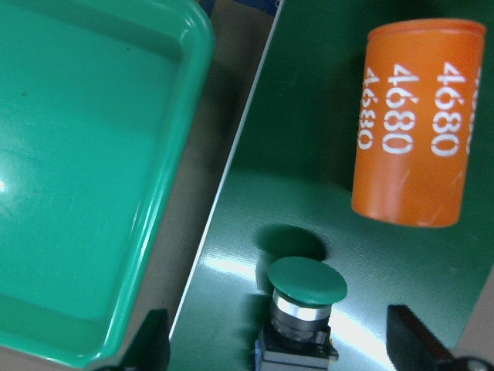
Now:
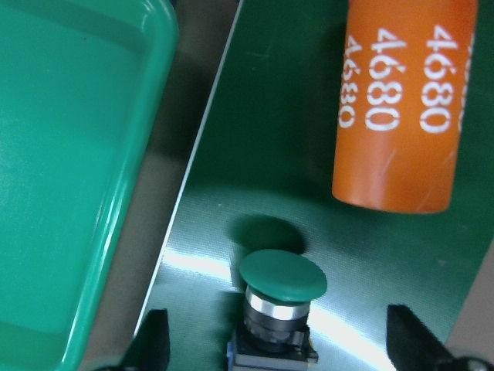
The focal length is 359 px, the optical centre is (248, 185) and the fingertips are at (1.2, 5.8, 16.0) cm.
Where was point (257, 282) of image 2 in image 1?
[283, 286]
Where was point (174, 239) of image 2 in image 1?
[208, 247]
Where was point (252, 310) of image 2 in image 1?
[278, 311]
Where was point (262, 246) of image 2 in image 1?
[288, 253]
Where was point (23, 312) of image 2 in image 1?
[66, 299]
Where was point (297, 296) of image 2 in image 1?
[320, 300]
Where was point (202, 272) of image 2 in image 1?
[233, 276]
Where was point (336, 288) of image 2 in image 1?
[354, 293]
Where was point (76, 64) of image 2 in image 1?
[120, 72]
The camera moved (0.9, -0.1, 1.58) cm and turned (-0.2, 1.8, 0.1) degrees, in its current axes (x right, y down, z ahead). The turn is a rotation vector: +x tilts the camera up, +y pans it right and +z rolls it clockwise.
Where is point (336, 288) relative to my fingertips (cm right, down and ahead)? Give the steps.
In image 1: (354, 293)
Lens distortion: small
Without the rotation = (354, 293) rotated by (0.2, -1.8, -0.1) degrees = (342, 291)
Parallax in x = 342 - 336 = 6 px, too small to triangulate
Estimated depth ~ 17.3 cm
Right of the camera = (x - centre x) * depth / focal length = (336 - 248) * 17.3 / 359 = 4.2 cm
Down from the camera = (y - centre y) * depth / focal length = (288 - 185) * 17.3 / 359 = 5.0 cm
Offset = (right, down, depth) - fingertips = (4.2, 5.0, 17.3) - (1.2, 5.8, 16.0) = (3.0, -0.8, 1.3) cm
Is that point where the fingertips would close? maybe
